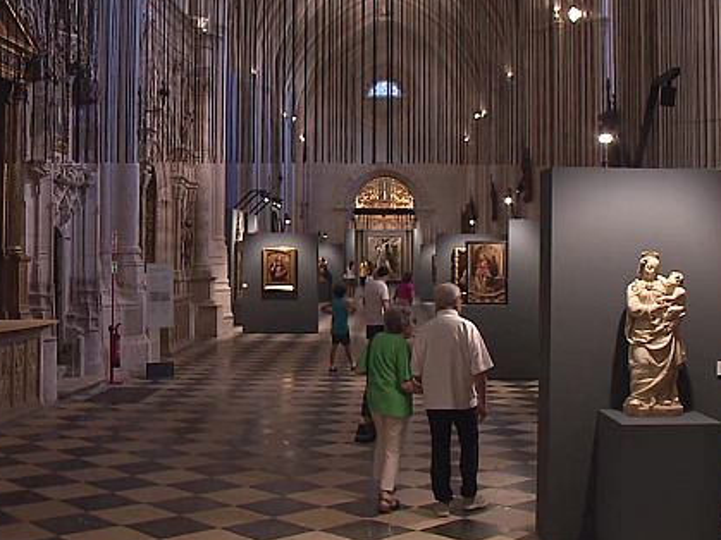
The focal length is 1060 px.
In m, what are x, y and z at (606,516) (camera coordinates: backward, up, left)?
(-5.96, -1.38, -1.37)

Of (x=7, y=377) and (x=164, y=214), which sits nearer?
(x=7, y=377)

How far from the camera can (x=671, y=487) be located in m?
5.70

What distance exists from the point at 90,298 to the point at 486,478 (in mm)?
8701

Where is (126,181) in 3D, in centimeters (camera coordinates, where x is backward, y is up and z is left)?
(-1629, 136, 359)

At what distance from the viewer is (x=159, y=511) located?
7.12 meters

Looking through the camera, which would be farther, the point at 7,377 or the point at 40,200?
the point at 40,200

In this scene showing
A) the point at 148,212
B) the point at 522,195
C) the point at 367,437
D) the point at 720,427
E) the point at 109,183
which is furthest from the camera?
the point at 522,195

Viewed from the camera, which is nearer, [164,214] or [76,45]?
[76,45]

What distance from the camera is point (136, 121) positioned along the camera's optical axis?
1749 centimetres

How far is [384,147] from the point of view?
53.4 metres

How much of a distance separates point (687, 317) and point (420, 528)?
2089 mm

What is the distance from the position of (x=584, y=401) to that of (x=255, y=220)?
28936 mm

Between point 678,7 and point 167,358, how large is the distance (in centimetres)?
973

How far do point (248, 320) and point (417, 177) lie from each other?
28.1 metres

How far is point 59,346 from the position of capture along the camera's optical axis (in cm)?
1512

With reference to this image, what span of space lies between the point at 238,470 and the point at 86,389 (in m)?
5.80

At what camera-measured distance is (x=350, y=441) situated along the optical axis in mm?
9959

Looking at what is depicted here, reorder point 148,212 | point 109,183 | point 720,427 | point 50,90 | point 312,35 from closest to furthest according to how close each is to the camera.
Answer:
point 720,427, point 50,90, point 109,183, point 148,212, point 312,35

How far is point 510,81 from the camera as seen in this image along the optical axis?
36.5 m

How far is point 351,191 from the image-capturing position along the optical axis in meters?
51.3

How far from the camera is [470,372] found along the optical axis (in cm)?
682

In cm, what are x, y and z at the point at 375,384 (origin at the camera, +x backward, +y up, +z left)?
(-699, -75, -10)
